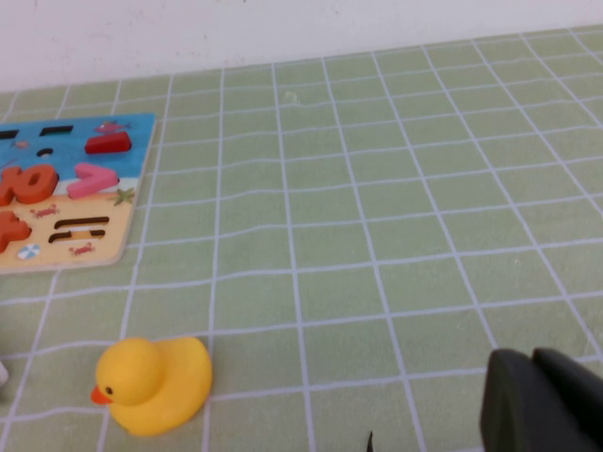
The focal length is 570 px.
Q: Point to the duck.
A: x=152, y=385
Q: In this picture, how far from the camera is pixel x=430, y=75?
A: 0.554 m
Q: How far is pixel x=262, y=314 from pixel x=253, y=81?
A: 0.296 m
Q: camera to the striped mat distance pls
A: not in this picture
